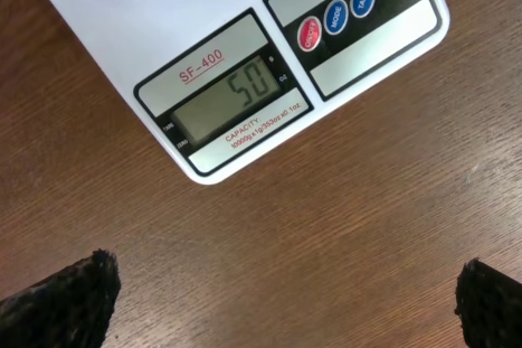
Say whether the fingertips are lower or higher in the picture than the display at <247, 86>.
Lower
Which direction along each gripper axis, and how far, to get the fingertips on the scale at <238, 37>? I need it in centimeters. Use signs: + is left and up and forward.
+2.5, +4.5, +10.1
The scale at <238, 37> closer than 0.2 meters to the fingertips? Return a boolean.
True
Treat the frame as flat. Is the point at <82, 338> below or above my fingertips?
Below
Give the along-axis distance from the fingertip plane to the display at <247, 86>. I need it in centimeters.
9.9
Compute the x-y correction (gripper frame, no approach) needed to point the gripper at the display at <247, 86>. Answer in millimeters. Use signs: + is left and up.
+22, +22
